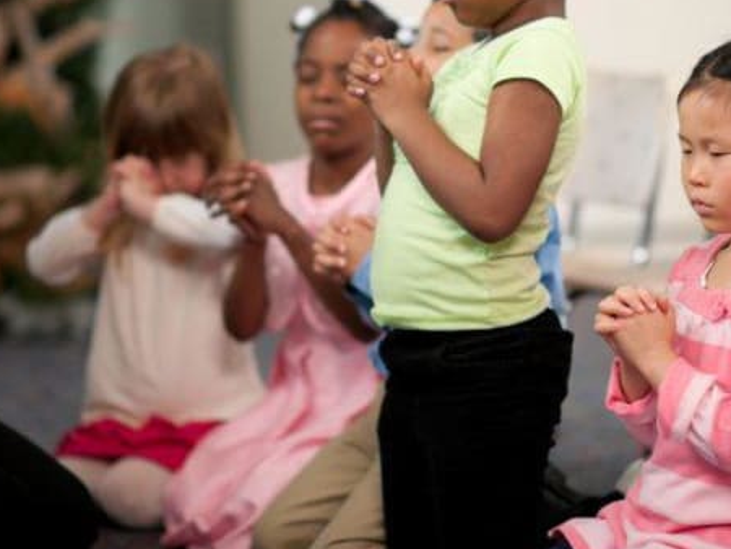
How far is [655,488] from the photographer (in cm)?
217

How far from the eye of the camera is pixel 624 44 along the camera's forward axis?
5.01 metres

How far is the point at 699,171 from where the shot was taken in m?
2.09

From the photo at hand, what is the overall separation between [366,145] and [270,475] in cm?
50

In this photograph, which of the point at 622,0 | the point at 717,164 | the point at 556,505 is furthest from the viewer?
the point at 622,0

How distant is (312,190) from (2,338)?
1.83 metres

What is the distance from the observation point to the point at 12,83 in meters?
4.47

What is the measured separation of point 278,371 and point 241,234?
214mm

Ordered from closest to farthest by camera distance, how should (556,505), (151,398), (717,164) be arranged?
(717,164), (556,505), (151,398)

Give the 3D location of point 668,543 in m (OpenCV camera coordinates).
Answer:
(0.32, 0.29, 2.13)

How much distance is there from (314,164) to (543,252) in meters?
0.57

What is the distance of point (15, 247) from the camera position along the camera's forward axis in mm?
4467

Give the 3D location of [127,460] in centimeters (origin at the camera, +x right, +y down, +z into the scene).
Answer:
(-36, 28, 300)

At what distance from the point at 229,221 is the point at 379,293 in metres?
0.59

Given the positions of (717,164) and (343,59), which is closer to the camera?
(717,164)

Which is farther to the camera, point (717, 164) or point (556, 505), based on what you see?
point (556, 505)

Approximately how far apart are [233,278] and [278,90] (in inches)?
78.7

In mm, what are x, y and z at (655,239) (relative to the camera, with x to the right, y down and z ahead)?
(735, -88, 5031)

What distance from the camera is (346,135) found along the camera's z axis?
2.87 metres

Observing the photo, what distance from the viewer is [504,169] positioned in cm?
222

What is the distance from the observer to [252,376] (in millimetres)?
3113

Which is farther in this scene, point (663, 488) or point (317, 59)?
point (317, 59)

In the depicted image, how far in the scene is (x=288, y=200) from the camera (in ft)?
9.68
